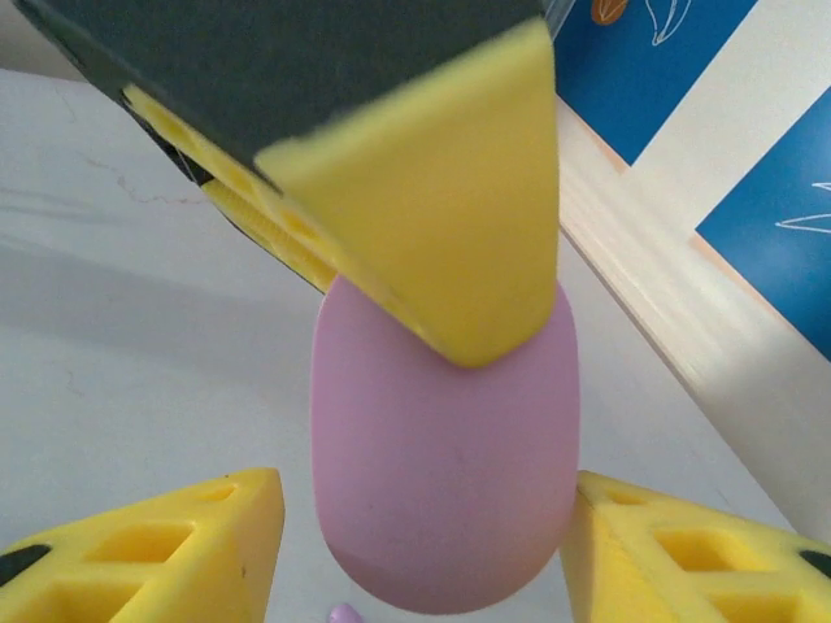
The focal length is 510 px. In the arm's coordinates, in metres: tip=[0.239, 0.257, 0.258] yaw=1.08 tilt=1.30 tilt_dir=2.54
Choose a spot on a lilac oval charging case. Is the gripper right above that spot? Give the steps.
Lilac oval charging case: at (446, 464)
Where the gripper would land: (420, 493)
Error right in the picture: about -0.006 m, ignoring height (the point only appears right of the landing spot because of the viewpoint)
Error up in the picture: about -0.006 m, ignoring height (the point only appears above the landing spot because of the viewpoint)
Picture right, in the arm's axes = (cos(yaw), sin(yaw)) = (cos(1.08), sin(1.08)) = (0.471, 0.882)
Picture up, in the arm's axes = (-sin(yaw), cos(yaw)) = (-0.882, 0.471)
Move = error right * picture right + error up * picture up = -0.006 * (0.471, 0.882) + (-0.006) * (-0.882, 0.471) = (0.002, -0.008) m
Target = tip + move = (0.239, 0.257) + (0.002, -0.008) = (0.241, 0.249) m
Length of the move = sqrt(0.002^2 + (-0.008)^2) = 0.008 m
Lined up (within 0.02 m)? 0.008 < 0.02, so yes
